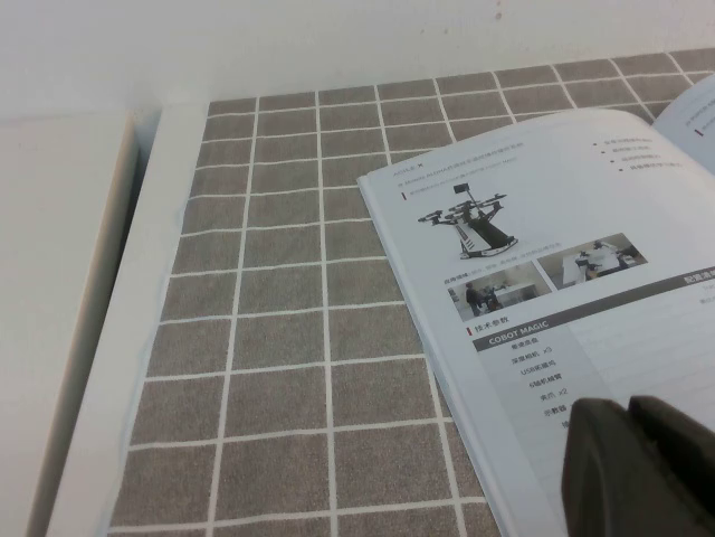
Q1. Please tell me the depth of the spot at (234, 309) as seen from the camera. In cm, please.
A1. It's roughly 35.6 centimeters from the lens.

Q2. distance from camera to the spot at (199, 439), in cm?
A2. About 29.4 centimeters from the camera.

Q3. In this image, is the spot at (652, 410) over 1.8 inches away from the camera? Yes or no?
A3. Yes

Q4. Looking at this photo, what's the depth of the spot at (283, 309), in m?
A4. 0.354 meters or so.

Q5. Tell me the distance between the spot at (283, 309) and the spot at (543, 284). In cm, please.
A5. Around 13.6 centimeters.

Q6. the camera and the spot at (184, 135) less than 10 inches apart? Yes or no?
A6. No

